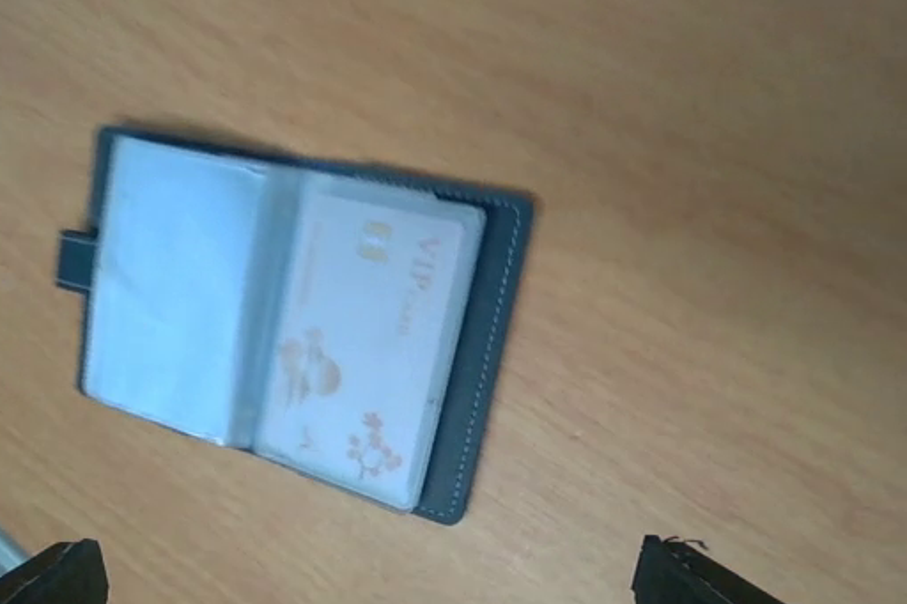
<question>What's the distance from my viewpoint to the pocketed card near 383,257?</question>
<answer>Maybe 21.2 cm.</answer>
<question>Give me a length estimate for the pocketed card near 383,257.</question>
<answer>Somewhere around 9.5 cm.</answer>
